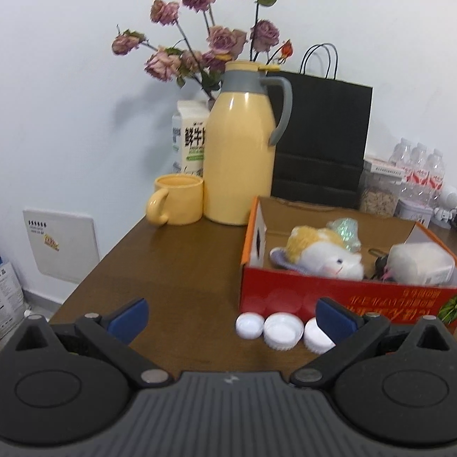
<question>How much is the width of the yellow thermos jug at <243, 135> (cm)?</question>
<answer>13 centimetres</answer>
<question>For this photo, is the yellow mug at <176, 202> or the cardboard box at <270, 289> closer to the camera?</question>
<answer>The cardboard box</answer>
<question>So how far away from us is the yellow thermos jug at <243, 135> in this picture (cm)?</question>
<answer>44 centimetres</answer>
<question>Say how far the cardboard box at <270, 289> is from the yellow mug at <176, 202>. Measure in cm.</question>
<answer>28 centimetres</answer>
